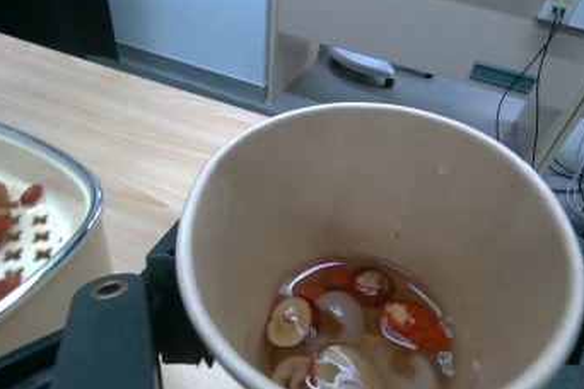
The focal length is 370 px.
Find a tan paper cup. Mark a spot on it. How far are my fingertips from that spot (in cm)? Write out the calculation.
Where the fingertips would meet: at (354, 209), depth ≈ 11.2 cm
Tan paper cup: at (373, 179), depth ≈ 11.3 cm
Forward = object depth - fingertip depth = 11.3 - 11.2 = 0.1 cm
Right of the fingertips ≈ 0.6 cm
Down from the fingertips ≈ -0.9 cm
Straight-line distance = √(forward² + right² + down²) = √(0.1² + 0.6² + (-0.9)²) = 1.1 cm
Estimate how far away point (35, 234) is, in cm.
16.5
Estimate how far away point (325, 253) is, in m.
0.13
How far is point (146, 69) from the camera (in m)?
1.69
